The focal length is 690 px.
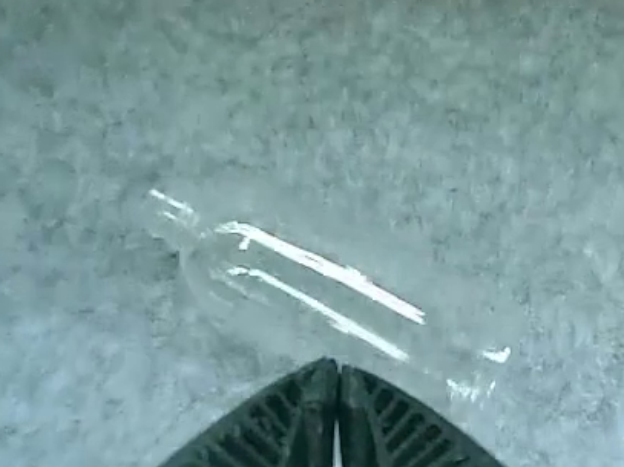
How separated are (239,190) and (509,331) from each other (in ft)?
0.326

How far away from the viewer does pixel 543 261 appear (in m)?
0.219

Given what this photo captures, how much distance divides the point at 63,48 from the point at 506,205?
16.2 cm

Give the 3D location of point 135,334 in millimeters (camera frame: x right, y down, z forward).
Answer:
(-54, 31, 221)

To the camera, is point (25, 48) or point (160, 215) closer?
point (160, 215)

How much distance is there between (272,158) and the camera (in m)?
0.236

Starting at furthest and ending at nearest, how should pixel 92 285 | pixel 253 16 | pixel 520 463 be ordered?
pixel 253 16 → pixel 92 285 → pixel 520 463

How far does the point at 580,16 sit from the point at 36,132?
7.62 inches

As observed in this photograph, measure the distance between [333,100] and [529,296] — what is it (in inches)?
3.71

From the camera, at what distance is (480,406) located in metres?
0.207

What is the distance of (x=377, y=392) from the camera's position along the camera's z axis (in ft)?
0.393

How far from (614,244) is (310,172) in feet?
0.340

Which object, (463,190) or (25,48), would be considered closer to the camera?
(463,190)

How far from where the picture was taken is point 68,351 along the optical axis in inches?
8.71

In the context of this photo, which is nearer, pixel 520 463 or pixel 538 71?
pixel 520 463

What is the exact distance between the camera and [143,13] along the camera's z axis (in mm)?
256

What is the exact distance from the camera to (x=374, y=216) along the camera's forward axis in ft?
0.745

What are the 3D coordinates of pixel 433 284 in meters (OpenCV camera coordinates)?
(0.039, 0.016, 0.219)

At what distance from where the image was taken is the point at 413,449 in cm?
10.4

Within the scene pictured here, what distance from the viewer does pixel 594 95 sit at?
0.770ft

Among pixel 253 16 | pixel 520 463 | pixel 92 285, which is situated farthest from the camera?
pixel 253 16

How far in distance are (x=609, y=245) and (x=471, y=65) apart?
0.079 meters

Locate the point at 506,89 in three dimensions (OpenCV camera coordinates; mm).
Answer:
(68, -51, 238)
